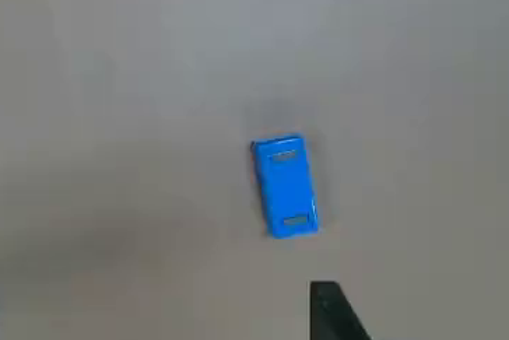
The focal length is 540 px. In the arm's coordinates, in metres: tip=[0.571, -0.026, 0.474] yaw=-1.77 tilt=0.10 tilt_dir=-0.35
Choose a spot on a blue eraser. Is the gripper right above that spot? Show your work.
Blue eraser: pixel (281, 157)
Going straight down, the gripper lands at: (173, 135)
Error right in the picture: about 0.118 m
Error up in the picture: about -0.021 m
Picture right, in the arm's axes = (cos(yaw), sin(yaw)) = (cos(-1.77), sin(-1.77)) = (-0.198, -0.980)
Picture up, in the arm's axes = (-sin(yaw), cos(yaw)) = (0.980, -0.198)
Move = error right * picture right + error up * picture up = 0.118 * (-0.198, -0.980) + (-0.021) * (0.980, -0.198) = (-0.044, -0.111) m
Goal = tip + move = (0.571, -0.026) + (-0.044, -0.111) = (0.527, -0.137) m
Length of the move = sqrt((-0.044)^2 + (-0.111)^2) = 0.119 m
Lined up (within 0.02 m)? 0.119 >= 0.02, so no
